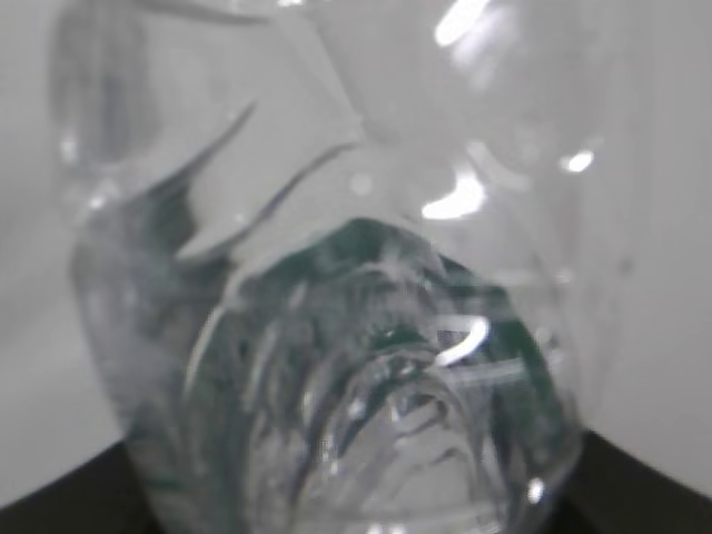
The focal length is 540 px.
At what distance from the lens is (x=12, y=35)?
9.09 inches

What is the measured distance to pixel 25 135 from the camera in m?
0.223

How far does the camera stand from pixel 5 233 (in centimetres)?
20.4

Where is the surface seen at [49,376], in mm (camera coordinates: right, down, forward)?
(-113, 47, 201)

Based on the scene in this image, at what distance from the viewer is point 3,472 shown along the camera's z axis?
0.580 ft

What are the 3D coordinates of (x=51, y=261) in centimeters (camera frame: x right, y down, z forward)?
(-12.0, 0.6, 21.6)

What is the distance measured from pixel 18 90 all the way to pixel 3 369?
0.114 metres

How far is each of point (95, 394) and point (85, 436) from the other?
16 mm

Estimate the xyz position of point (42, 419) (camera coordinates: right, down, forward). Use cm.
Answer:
(-11.1, 6.1, 19.4)

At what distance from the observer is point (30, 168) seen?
0.220 m

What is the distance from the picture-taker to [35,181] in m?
0.220

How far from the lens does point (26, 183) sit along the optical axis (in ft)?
0.713

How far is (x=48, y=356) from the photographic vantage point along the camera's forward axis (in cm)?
20.4

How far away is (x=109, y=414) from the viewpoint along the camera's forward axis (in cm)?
21.7

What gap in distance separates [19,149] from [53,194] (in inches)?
0.82
